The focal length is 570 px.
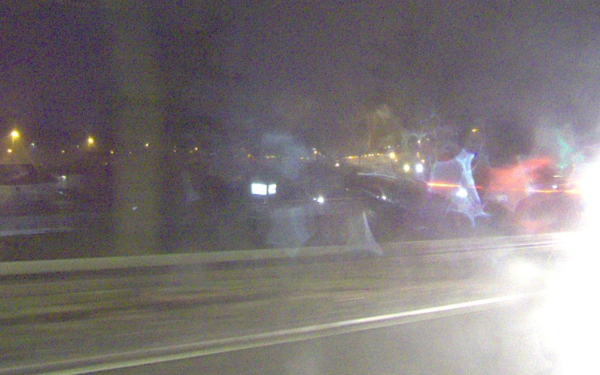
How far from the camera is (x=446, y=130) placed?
18193 mm

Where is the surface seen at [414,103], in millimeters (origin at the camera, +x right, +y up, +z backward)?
(3541, 2522, -18195)

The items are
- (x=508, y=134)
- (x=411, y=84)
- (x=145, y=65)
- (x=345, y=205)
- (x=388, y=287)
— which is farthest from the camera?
(x=508, y=134)

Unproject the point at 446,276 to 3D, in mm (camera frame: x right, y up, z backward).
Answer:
(2267, -1337, -9136)

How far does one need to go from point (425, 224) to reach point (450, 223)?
1.61 meters

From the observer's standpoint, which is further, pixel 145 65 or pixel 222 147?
pixel 222 147

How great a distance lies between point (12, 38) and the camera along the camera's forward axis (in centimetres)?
829

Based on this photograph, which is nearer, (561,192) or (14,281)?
(14,281)

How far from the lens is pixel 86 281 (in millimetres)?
5089

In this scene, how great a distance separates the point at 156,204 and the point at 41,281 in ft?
16.9

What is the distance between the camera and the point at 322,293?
24.0 ft

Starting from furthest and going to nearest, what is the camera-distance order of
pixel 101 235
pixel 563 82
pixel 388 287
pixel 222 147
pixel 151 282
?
pixel 222 147
pixel 563 82
pixel 101 235
pixel 388 287
pixel 151 282

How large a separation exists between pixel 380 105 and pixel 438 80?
199 centimetres

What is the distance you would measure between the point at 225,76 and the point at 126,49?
10306 mm

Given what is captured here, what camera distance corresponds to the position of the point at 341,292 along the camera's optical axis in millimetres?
7399

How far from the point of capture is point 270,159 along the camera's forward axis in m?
13.5

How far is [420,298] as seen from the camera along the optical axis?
7.46 m

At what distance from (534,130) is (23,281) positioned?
69.1ft

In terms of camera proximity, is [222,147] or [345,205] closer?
[345,205]

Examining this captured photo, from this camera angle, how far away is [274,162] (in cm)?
1356

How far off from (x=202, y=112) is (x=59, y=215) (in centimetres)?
822

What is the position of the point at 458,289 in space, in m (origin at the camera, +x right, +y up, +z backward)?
(2.17, -1.36, -8.08)

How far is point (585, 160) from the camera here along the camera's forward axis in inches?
527
